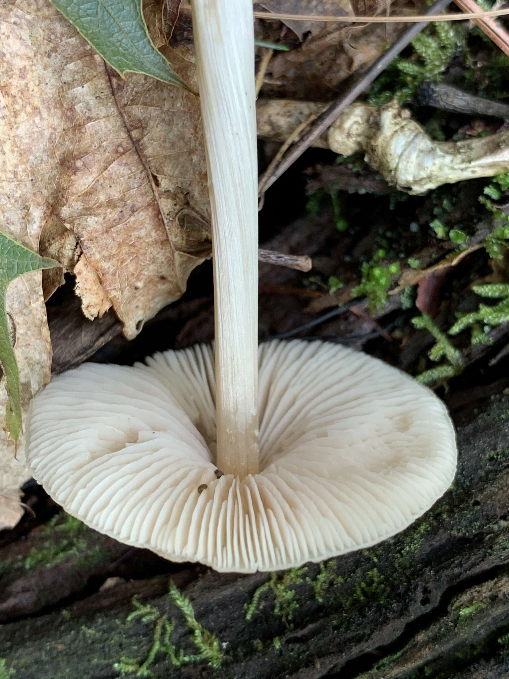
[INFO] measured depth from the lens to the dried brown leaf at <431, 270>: 17.4 centimeters
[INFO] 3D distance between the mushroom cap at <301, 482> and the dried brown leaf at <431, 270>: 5.7 centimeters
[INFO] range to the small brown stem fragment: 16.3 centimeters
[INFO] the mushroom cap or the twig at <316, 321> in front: the mushroom cap
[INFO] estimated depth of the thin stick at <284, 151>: 16.5 centimeters
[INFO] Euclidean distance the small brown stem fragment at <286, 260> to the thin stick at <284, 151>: 2.2 centimeters
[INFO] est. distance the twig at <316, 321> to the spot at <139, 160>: 5.9 centimeters
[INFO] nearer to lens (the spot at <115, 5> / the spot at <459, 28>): the spot at <115, 5>
